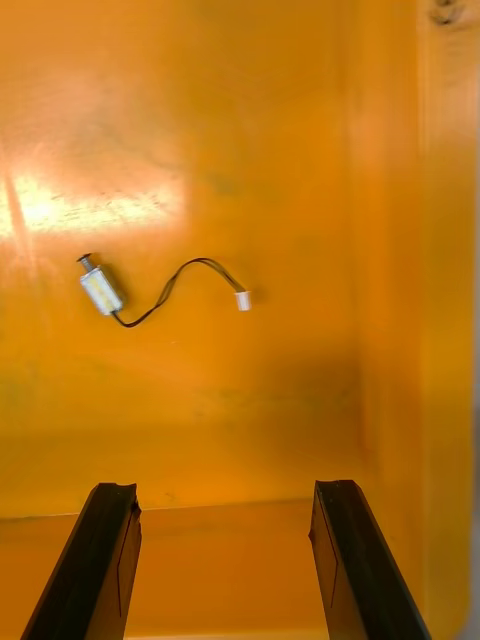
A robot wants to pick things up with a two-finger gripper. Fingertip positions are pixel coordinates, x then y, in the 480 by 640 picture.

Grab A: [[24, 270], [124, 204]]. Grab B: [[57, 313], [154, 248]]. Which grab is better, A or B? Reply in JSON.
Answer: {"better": "B", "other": "misses"}

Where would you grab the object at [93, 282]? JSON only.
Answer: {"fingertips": [[76, 300], [132, 263]]}

